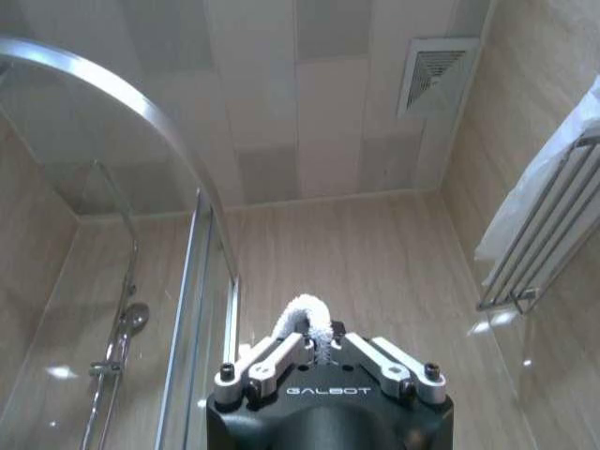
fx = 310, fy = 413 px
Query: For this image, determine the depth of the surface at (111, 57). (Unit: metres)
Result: 1.08m
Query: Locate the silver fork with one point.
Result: I can't find the silver fork in this picture.
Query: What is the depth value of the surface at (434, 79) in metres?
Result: 1.22m
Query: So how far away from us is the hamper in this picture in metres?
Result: I can't find the hamper in this picture.
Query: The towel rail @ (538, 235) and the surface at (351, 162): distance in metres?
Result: 0.80m
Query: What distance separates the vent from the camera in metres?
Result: 1.21m
